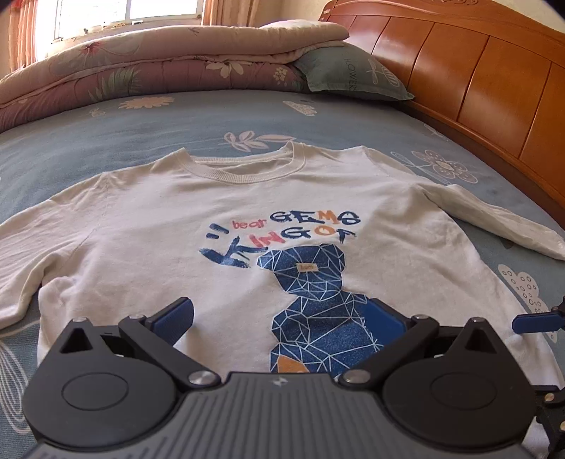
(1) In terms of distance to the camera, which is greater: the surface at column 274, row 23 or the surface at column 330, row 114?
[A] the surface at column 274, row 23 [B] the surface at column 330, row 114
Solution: [A] the surface at column 274, row 23
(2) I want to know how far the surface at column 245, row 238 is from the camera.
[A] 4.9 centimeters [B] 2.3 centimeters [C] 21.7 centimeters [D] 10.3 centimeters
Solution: [C] 21.7 centimeters
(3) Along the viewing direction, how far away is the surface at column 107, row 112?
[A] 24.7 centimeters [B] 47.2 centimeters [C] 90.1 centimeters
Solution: [B] 47.2 centimeters
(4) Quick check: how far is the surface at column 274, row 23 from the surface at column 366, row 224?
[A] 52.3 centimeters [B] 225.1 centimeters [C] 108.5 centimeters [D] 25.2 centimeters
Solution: [C] 108.5 centimeters
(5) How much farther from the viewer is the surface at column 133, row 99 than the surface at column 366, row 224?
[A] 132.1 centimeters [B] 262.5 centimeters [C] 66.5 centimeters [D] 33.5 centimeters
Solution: [D] 33.5 centimeters
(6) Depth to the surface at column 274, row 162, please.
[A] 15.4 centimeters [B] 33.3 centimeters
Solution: [B] 33.3 centimeters
